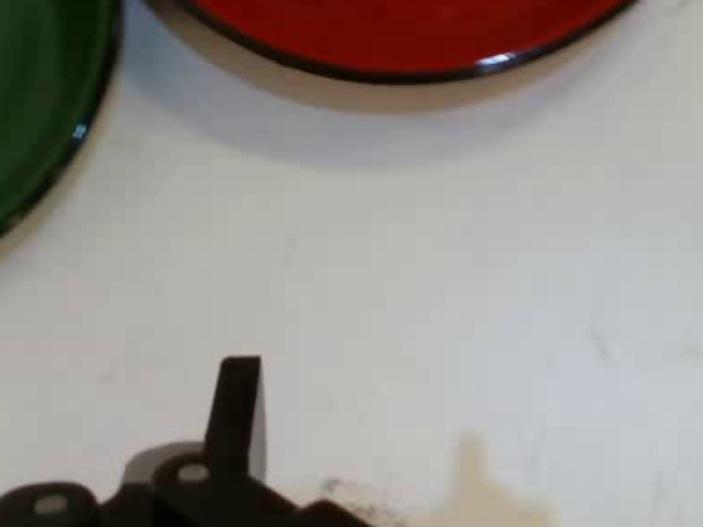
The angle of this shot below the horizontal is 81 degrees.
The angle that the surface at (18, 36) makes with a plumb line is 90 degrees.
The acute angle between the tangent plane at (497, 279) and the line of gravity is 90 degrees.
